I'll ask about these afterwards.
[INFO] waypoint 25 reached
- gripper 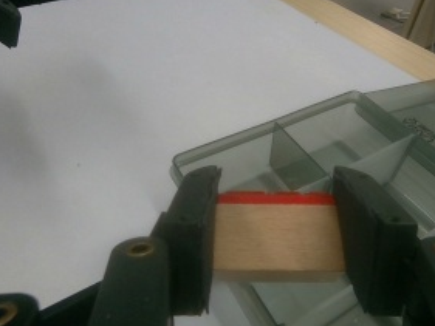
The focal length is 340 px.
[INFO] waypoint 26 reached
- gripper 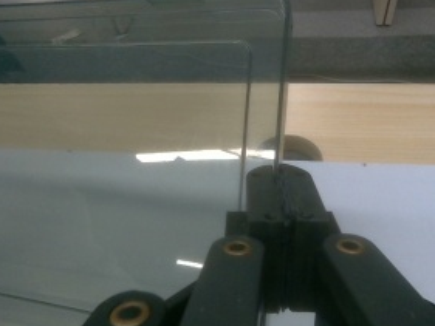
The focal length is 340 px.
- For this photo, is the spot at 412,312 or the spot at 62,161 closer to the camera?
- The spot at 412,312, I think.
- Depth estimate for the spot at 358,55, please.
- Maybe 1306 mm.
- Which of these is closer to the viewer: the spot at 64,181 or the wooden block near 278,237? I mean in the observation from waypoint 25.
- The wooden block near 278,237.
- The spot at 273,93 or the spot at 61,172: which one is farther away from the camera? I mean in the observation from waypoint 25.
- the spot at 273,93
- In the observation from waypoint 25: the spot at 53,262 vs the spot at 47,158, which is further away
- It would be the spot at 47,158.
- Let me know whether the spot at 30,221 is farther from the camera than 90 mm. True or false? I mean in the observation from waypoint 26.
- true
